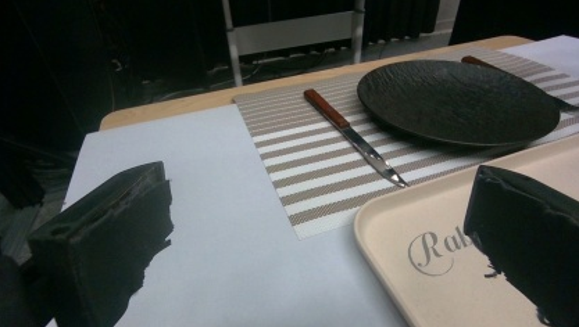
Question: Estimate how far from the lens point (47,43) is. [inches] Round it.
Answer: Maybe 41 inches.

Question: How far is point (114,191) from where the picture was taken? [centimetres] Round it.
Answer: The depth is 7 centimetres.

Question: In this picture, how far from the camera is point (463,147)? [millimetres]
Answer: Point (463,147) sits about 299 millimetres away.

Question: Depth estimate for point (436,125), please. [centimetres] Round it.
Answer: Looks like 32 centimetres.

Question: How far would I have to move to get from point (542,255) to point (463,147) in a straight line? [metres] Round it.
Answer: 0.26 metres

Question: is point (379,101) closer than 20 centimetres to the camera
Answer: No

